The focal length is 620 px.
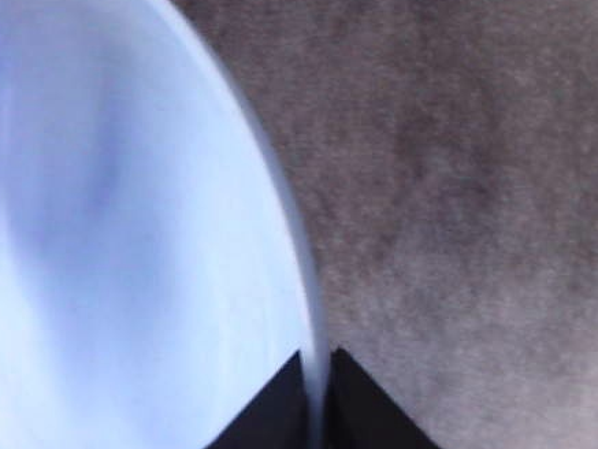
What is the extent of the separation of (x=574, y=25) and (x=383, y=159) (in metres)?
0.068

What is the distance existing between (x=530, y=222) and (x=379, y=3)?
87 mm

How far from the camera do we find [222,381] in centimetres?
15.0

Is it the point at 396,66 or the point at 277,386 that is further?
the point at 396,66

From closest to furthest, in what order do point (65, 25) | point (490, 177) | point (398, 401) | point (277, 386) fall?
point (277, 386)
point (65, 25)
point (490, 177)
point (398, 401)

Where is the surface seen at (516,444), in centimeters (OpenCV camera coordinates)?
(6.2, 6.2, 17.5)

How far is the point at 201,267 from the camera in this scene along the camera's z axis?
0.151 metres

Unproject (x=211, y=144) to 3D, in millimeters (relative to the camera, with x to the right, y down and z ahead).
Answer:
(-19, -18, 138)

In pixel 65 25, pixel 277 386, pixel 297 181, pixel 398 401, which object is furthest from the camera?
pixel 297 181

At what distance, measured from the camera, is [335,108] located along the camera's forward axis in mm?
214

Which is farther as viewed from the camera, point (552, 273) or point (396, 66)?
point (396, 66)

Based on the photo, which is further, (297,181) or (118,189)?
(297,181)

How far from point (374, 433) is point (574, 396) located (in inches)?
3.98

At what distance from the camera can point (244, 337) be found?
14.4cm

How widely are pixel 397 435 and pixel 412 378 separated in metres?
0.114

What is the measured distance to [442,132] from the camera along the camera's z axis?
188mm

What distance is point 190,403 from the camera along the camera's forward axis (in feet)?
0.520

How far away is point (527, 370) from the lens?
0.173 m

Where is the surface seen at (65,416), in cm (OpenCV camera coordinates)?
(-7.2, 5.9, 19.5)

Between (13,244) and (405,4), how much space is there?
148 millimetres

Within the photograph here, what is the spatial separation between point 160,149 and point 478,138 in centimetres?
9.2

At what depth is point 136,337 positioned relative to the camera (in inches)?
6.78

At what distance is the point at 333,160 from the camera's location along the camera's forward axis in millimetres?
215
